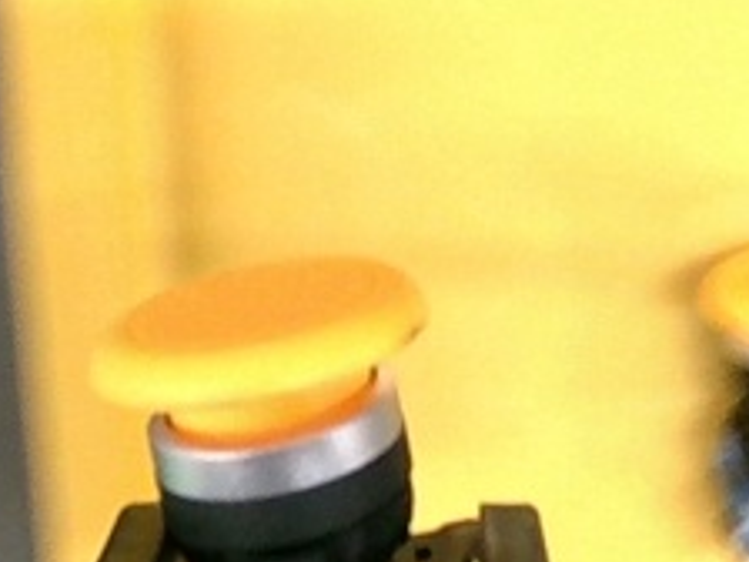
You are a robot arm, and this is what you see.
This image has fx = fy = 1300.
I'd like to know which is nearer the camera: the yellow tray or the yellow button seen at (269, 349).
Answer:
yellow button
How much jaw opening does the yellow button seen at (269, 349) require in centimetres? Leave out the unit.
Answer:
3.9
